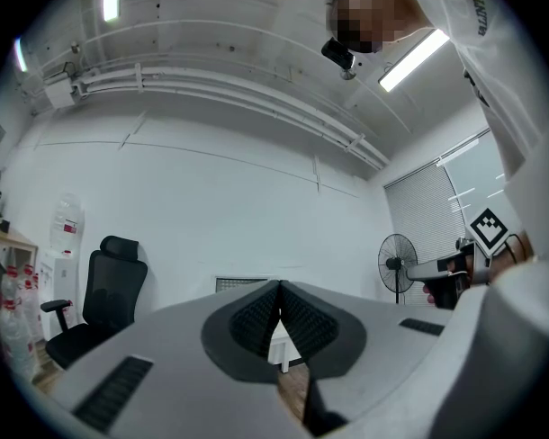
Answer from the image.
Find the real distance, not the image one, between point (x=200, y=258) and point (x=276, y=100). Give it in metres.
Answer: 1.85 metres
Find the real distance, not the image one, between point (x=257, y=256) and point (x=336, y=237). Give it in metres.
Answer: 1.01 metres
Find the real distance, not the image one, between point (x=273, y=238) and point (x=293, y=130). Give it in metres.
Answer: 1.81 metres
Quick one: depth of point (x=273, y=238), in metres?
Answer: 1.30 metres
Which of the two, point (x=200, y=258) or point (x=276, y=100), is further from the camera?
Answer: point (x=276, y=100)
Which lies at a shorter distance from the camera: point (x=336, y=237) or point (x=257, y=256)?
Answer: point (x=257, y=256)
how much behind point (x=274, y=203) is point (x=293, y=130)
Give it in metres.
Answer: 0.55 metres
